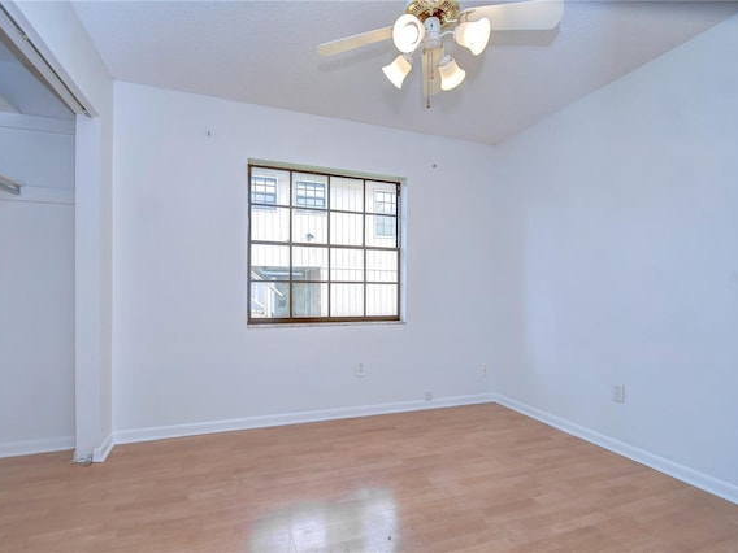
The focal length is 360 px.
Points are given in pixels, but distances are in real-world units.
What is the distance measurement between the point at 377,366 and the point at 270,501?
1654 millimetres

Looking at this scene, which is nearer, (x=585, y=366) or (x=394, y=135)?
(x=585, y=366)

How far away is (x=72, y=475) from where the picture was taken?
222 cm

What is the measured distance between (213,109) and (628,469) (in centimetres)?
410

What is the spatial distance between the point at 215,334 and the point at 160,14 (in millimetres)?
2198

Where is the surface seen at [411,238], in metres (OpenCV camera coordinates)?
(0.42, -0.39, 3.63)

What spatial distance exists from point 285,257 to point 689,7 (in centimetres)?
319

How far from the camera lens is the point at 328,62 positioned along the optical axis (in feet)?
8.34

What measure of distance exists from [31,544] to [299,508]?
122 cm

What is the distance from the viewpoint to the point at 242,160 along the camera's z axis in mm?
3056

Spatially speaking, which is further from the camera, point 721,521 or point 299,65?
point 299,65

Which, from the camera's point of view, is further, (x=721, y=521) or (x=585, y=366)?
(x=585, y=366)

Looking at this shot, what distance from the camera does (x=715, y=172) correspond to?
222 cm

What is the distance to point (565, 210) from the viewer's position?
10.5 feet

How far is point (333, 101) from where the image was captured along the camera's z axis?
9.99ft

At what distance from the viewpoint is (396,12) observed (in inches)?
80.9

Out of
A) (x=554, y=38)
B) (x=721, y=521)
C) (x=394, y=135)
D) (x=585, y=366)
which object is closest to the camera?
(x=721, y=521)

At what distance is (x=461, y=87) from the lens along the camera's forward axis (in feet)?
9.34

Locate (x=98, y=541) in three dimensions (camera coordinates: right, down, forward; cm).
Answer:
(-127, 125, 165)

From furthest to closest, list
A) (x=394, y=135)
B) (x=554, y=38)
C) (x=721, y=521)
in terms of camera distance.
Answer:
(x=394, y=135) → (x=554, y=38) → (x=721, y=521)

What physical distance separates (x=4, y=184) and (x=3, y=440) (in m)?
1.77

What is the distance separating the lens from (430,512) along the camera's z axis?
193 centimetres

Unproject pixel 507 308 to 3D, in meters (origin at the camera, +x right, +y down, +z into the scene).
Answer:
(1.45, 0.33, 3.80)
